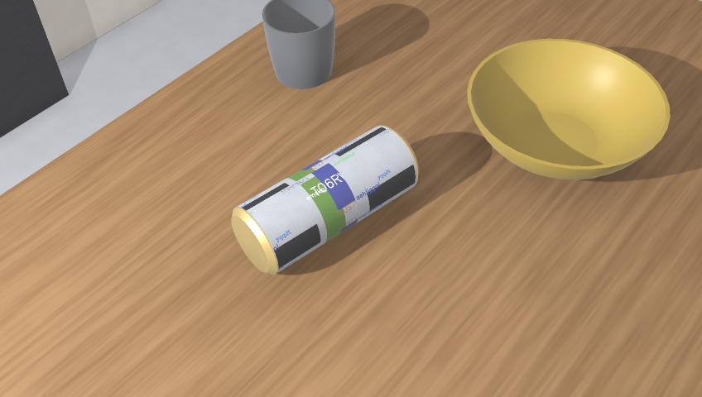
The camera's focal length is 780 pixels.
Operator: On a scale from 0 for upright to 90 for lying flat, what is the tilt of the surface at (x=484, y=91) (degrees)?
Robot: 31°
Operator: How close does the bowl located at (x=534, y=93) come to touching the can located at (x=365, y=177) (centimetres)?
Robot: 5.4 centimetres
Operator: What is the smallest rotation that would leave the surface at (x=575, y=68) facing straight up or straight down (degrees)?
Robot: 56°
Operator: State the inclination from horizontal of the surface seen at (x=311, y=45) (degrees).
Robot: 88°
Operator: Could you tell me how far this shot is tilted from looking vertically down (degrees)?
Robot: 42°
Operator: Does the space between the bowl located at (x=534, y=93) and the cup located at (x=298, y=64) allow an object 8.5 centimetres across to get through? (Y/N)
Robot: Y
